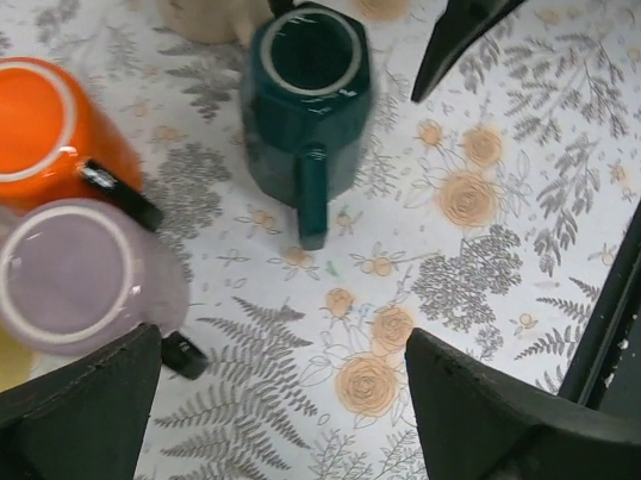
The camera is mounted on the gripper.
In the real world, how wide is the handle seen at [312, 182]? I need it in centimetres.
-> 1.8 centimeters
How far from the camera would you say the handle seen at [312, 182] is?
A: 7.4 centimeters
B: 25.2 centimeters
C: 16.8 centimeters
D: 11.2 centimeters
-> B
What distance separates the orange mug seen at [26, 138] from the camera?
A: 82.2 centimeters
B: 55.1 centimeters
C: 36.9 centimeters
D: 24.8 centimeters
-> D
